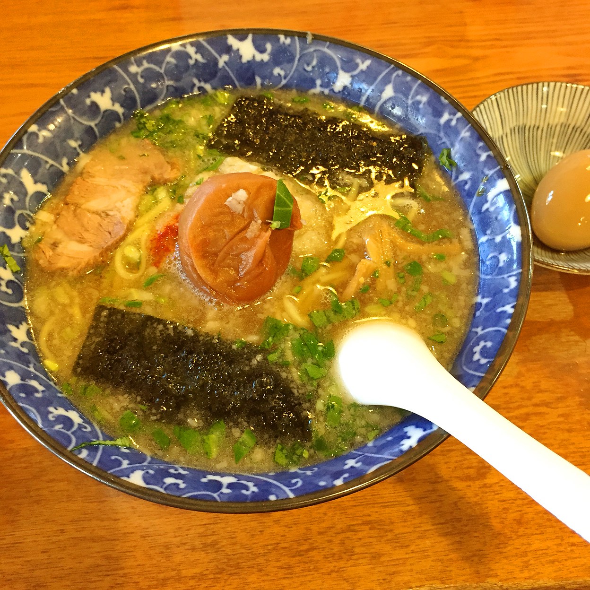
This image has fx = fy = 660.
Query: For the log: distance between the sliced chashu pork at (101, 205) and the sheet of nori seaweed at (190, 374)? Roughly is fine.
Result: 8 centimetres
Query: What is the distance between the camera and the sheet of nori seaweed at (190, 374)? Roughly is fine.
Result: 25 centimetres
Query: If I'm looking through this camera, how far away is the surface at (13, 153)? Roughly is fine.
Result: 25 centimetres
